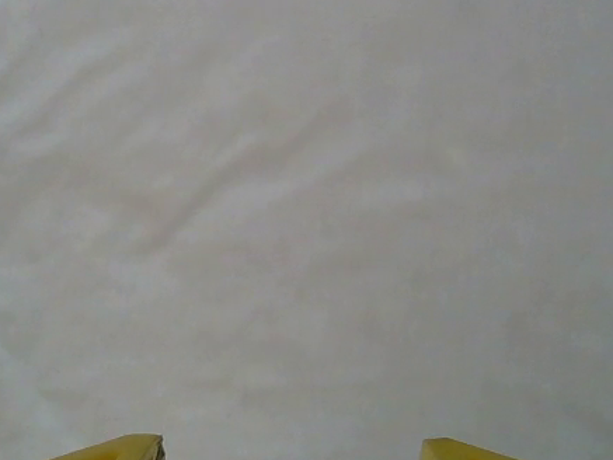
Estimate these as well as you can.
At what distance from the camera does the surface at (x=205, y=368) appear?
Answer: Close to 8.9 inches.
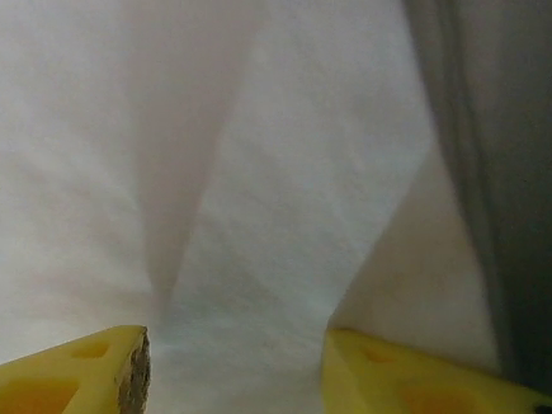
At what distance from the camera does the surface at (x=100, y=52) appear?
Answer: Close to 3.2 inches.
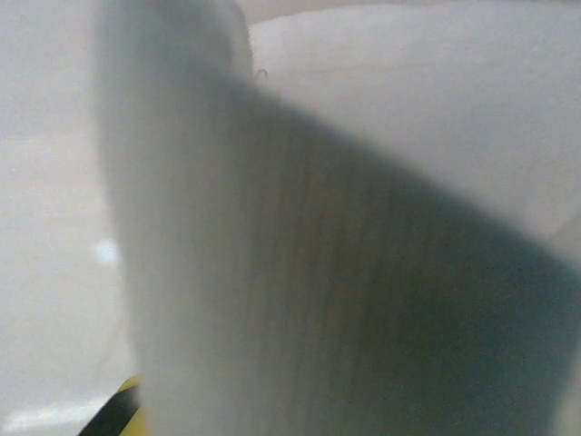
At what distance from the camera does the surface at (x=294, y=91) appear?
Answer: Close to 11.2 inches.
